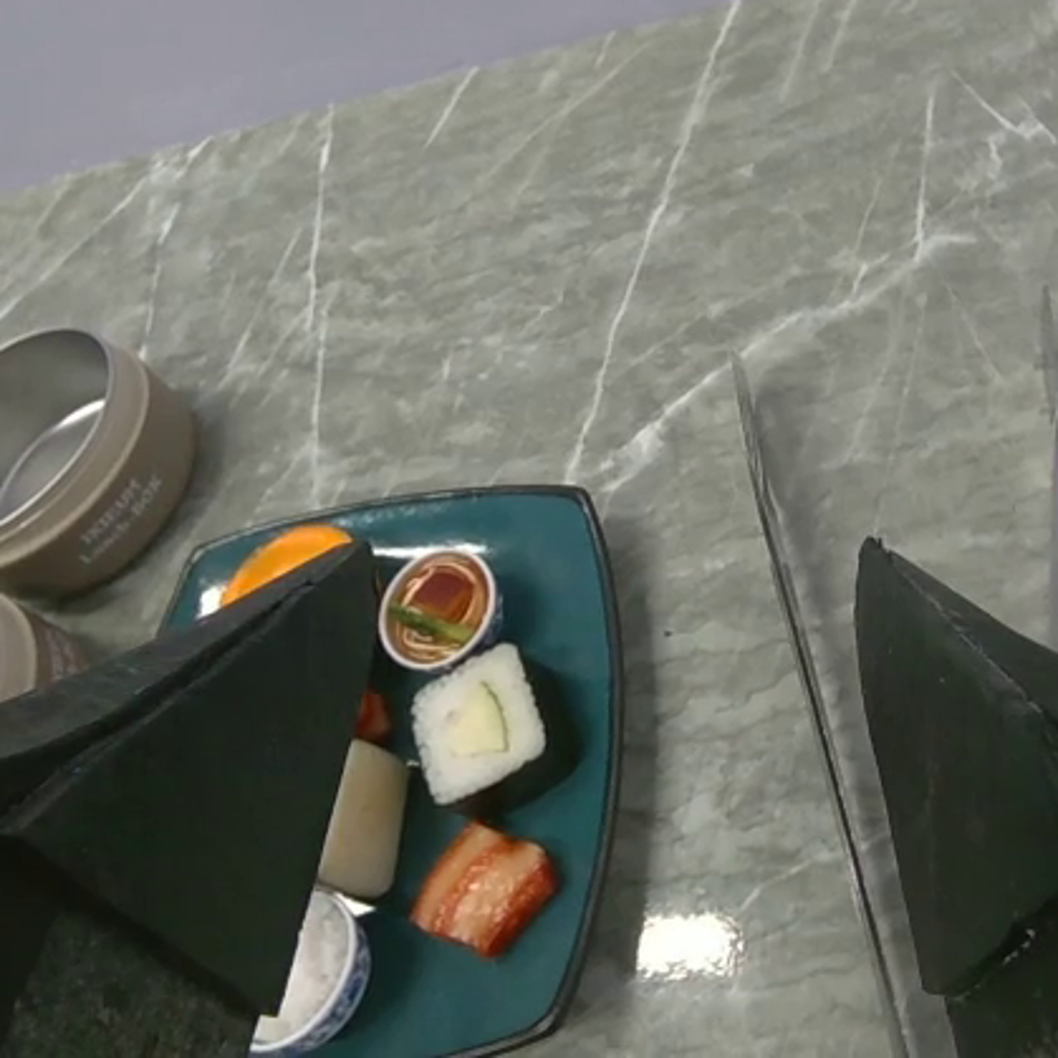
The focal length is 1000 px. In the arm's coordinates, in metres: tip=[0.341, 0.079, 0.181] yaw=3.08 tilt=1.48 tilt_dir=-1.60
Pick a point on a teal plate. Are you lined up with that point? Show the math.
Teal plate: at (438, 1001)
Where the gripper would land, going straight down: (819, 837)
Error right in the image ≈ -0.107 m
Error up in the image ≈ -0.042 m
Image right, in the arm's axes = (cos(yaw), sin(yaw)) = (cos(3.08), sin(3.08)) = (-0.998, 0.062)
Image up, in the arm's axes = (-sin(yaw), cos(yaw)) = (-0.062, -0.998)
Move = error right × image right + error up × image up = -0.107 × (-0.998, 0.062) + (-0.042) × (-0.062, -0.998) = (0.109, 0.035) m
New position = tip + move = (0.341, 0.079) + (0.109, 0.035) = (0.450, 0.114) m
Length of the move = √(0.109² + 0.035²) = 0.114 m
Lined up (within 0.02 m)? 0.114 ≥ 0.02, so no
